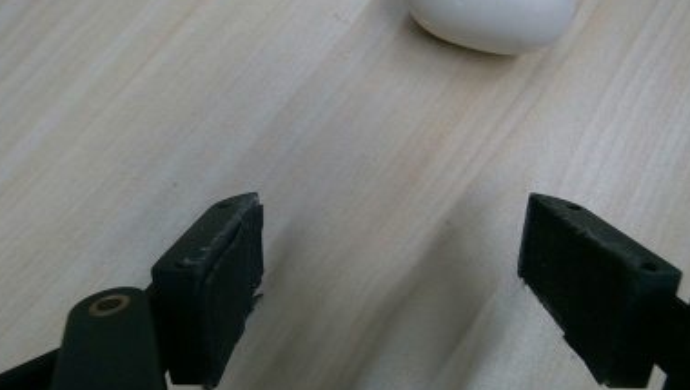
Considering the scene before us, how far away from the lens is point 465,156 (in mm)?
125

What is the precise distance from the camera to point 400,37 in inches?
5.18

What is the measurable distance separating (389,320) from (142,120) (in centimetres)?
9.8

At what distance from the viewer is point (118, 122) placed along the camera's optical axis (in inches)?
4.88

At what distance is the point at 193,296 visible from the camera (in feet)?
0.21

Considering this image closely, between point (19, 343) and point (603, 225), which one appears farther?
point (19, 343)

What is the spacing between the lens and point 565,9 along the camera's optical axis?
0.11 m

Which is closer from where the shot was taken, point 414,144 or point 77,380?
point 77,380

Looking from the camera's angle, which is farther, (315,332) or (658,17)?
(658,17)

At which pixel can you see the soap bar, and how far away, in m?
[492, 9], 0.107 m

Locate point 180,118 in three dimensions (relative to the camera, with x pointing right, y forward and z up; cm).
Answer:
(-5.2, 12.5, 2.4)

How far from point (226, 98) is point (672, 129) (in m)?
0.15

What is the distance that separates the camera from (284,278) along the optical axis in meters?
0.12

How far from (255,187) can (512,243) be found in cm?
8.2

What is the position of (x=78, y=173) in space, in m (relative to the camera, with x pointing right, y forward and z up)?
(-0.081, 0.121, 0.007)

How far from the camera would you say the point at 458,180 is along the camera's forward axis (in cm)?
12.4

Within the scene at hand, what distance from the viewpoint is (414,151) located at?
0.411ft

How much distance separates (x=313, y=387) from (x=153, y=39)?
0.394 feet
